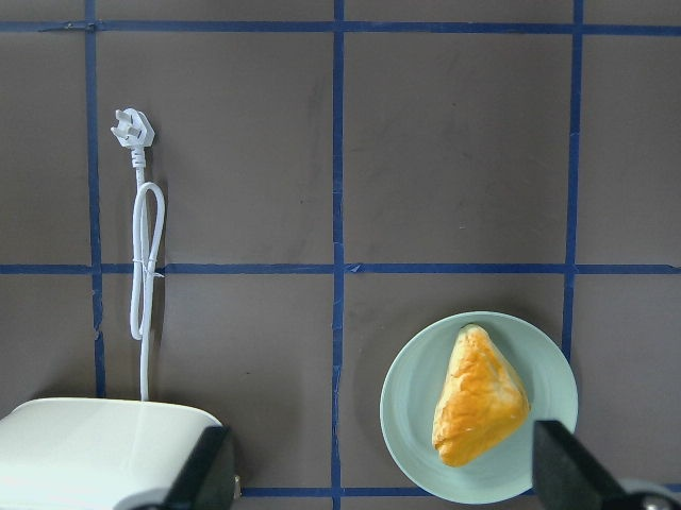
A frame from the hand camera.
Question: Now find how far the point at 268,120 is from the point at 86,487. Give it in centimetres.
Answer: 34.8 cm

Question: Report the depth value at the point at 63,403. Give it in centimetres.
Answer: 48.2 cm

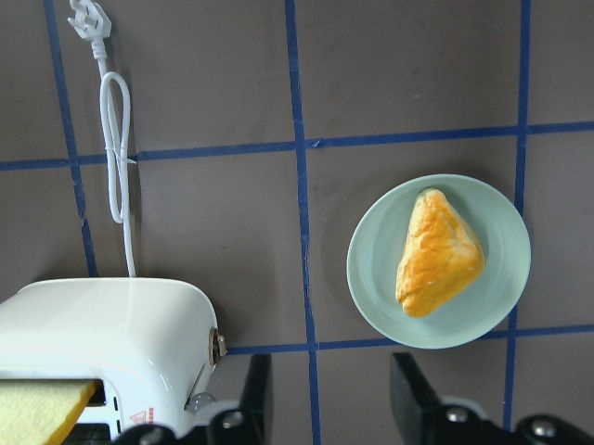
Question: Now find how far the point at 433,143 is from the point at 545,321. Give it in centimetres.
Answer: 25.3 cm

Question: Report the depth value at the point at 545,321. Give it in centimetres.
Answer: 50.4 cm

